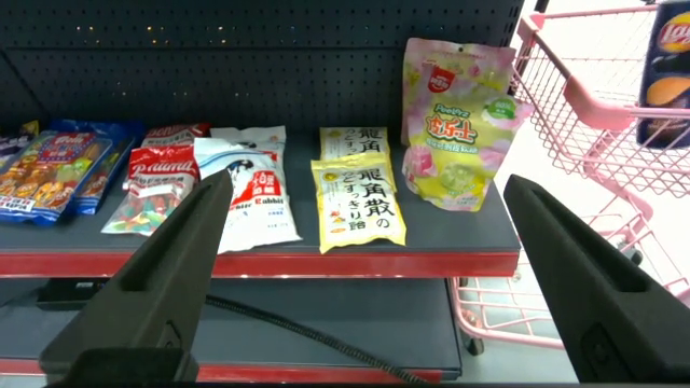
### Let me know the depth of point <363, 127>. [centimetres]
Somewhere near 67.6 centimetres.

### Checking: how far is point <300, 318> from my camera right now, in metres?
That's 0.838 metres.

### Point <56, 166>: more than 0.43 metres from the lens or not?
Yep.

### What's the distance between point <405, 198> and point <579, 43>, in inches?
About 17.6 inches.

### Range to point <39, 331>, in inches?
Looks like 33.8 inches.

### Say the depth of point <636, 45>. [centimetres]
65.3 centimetres.

